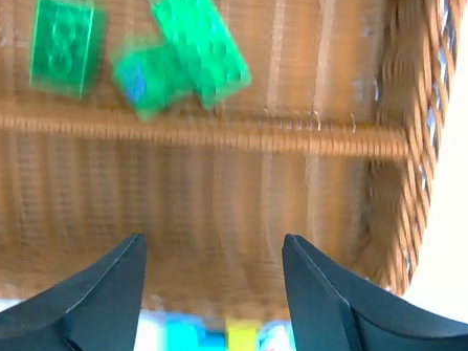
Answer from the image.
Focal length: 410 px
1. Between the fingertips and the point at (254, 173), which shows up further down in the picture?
The fingertips are further down in the picture.
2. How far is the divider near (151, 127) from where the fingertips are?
It measures 7.7 centimetres.
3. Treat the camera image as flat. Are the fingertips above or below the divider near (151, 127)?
In the camera image, the fingertips are below the divider near (151, 127).
